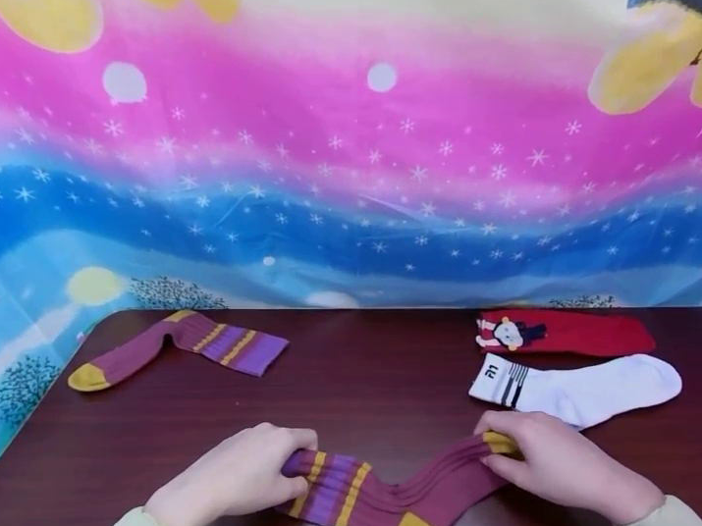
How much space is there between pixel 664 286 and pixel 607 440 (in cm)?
31.4

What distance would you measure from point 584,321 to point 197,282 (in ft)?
1.859

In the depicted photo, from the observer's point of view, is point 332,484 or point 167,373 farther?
point 167,373

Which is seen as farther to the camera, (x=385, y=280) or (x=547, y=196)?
(x=385, y=280)

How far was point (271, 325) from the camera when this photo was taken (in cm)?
71.2

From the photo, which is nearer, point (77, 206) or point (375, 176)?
point (375, 176)

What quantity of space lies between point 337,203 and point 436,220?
11.4 centimetres

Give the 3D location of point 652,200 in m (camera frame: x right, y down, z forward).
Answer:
(0.374, -0.088, 0.548)

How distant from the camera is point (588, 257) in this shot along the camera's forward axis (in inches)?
23.56

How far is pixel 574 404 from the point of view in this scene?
51.1 cm

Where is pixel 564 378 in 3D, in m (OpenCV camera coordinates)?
(0.266, 0.160, 0.543)

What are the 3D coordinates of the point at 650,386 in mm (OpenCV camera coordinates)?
(366, 168, 521)

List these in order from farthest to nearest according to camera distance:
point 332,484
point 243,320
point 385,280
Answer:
point 243,320 → point 385,280 → point 332,484

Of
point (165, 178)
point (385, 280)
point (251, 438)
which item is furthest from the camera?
point (385, 280)

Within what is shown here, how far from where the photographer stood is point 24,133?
21.92 inches

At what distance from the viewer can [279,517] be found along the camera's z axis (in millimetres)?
461

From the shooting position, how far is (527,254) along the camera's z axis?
1.846 feet

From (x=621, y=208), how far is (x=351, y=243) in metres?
0.336

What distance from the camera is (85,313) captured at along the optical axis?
2.307 ft

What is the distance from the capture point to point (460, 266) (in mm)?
578

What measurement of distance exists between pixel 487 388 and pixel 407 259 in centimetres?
20.6

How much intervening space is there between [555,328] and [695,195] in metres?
0.256

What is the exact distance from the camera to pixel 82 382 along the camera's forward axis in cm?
61.6
